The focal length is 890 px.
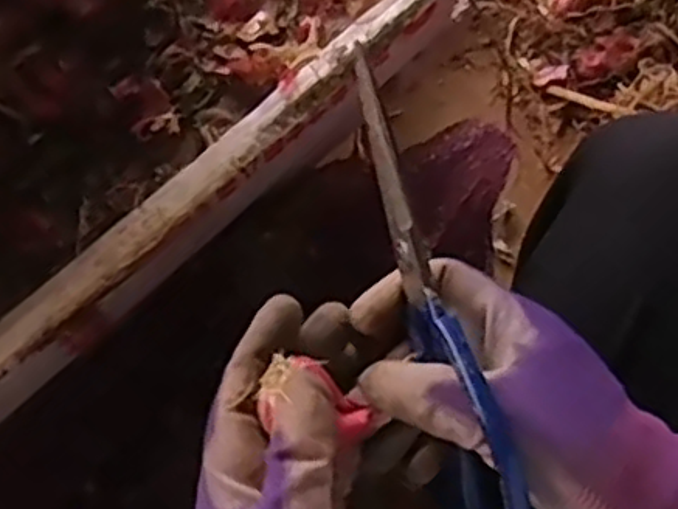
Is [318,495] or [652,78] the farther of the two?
[652,78]

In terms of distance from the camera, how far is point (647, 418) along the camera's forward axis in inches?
13.53

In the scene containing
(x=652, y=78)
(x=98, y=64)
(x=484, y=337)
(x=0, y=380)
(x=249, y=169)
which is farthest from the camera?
(x=652, y=78)

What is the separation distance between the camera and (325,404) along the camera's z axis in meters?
0.325

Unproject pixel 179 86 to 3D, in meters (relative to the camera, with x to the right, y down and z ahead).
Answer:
(-0.089, -0.094, 0.490)

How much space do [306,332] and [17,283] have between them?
17.2 cm

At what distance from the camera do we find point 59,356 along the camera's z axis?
42.4cm

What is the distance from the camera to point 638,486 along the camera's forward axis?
12.82 inches

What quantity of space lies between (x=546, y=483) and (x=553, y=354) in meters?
0.048

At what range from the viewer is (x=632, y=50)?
89.2 centimetres

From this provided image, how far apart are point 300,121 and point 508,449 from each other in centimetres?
21.1

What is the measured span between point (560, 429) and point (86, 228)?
25.8cm

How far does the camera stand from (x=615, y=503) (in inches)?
12.73

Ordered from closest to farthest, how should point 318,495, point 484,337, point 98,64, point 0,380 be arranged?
point 318,495
point 484,337
point 0,380
point 98,64

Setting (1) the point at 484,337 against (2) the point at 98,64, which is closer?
(1) the point at 484,337

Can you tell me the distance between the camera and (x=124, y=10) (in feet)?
1.630

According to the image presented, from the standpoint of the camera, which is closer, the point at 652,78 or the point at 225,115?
the point at 225,115

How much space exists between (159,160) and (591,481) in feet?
0.900

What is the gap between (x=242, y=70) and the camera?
487 mm

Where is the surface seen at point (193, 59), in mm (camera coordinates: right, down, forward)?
(-83, -111, 499)

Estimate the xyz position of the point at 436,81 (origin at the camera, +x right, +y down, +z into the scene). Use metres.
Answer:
(0.102, -0.180, 0.919)

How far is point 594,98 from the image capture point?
88.9 centimetres

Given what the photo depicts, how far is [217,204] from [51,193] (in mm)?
91
